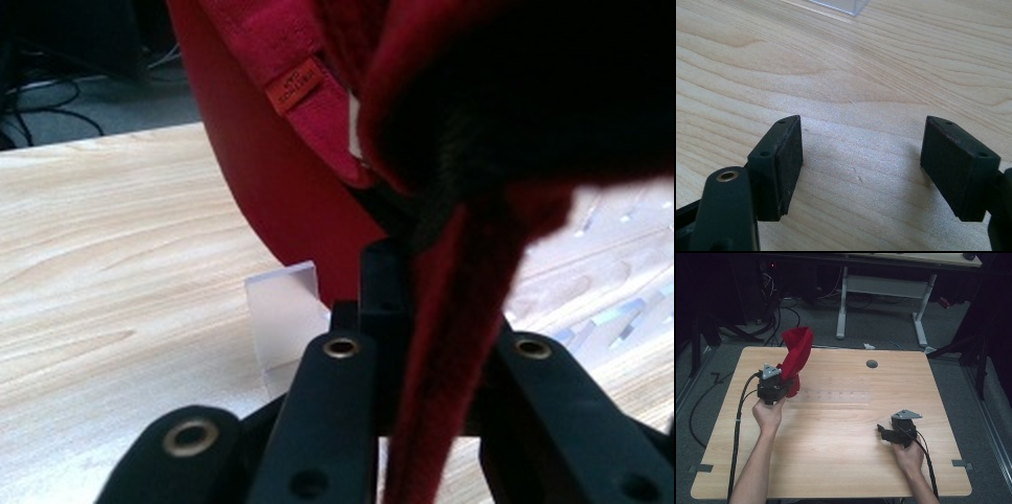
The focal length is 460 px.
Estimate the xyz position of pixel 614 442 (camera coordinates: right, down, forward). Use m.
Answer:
(0.033, 0.023, 0.052)

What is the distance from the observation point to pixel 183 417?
0.202 ft

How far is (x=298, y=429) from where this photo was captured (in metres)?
0.057

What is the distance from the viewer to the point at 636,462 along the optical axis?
4.9 cm

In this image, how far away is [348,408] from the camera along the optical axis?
2.39 inches

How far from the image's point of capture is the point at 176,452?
0.183 feet

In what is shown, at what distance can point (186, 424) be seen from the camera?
0.198 ft

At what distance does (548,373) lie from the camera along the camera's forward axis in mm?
66

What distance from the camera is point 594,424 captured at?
5.5cm

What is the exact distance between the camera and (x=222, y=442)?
0.188 ft
